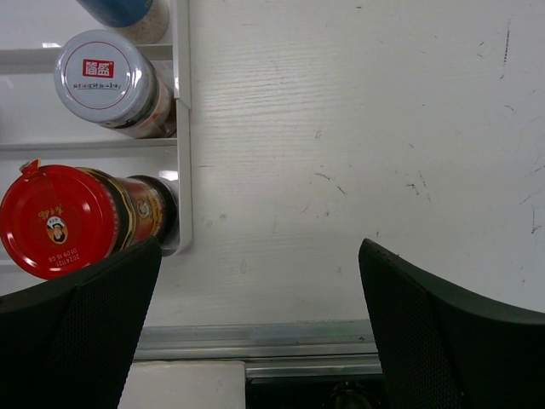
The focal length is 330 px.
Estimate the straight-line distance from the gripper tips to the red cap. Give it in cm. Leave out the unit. 11.4
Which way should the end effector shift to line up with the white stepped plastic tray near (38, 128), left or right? left
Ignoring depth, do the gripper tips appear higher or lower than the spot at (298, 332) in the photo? higher
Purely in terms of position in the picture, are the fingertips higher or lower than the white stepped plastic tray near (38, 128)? lower
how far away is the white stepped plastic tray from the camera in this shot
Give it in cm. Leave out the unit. 31.5
